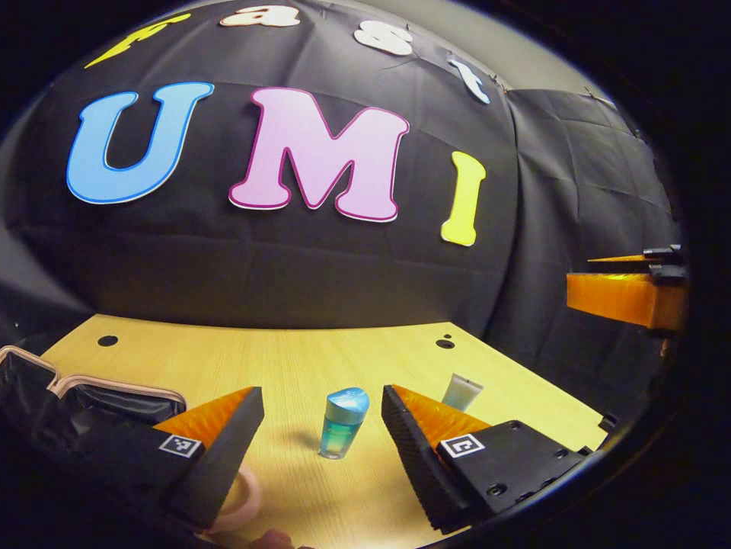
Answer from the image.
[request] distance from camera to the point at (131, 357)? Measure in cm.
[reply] 27.8 cm
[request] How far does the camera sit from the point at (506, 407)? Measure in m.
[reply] 0.362 m
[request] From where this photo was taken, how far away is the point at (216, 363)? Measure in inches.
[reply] 14.5 in
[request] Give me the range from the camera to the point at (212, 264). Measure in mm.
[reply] 411 mm
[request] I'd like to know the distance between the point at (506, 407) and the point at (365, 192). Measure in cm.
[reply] 58.2 cm
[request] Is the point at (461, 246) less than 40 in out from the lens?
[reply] yes
